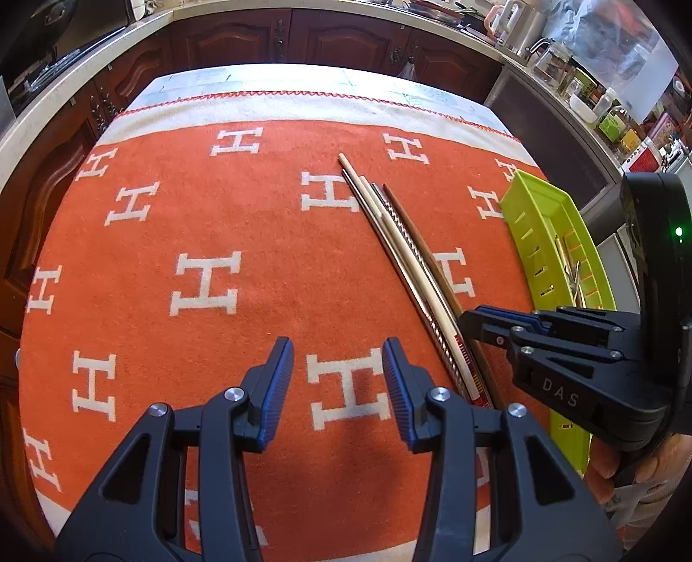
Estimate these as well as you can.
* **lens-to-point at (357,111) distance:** 276 mm
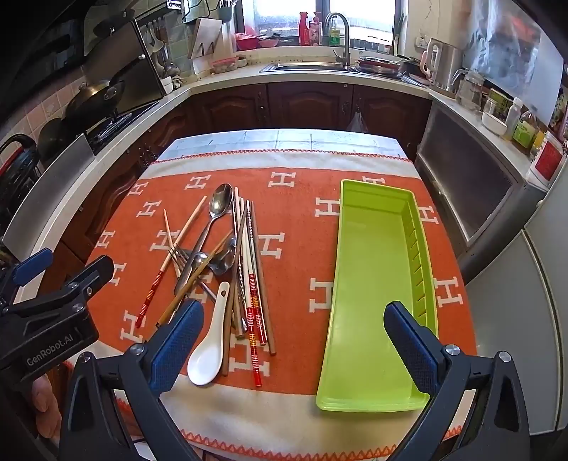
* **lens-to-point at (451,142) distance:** 604 mm
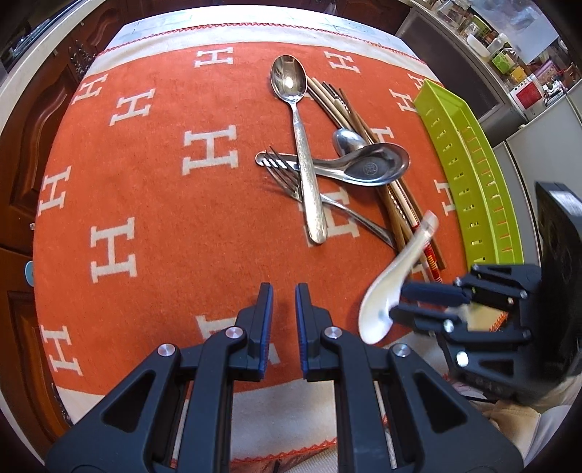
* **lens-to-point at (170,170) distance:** 157 mm
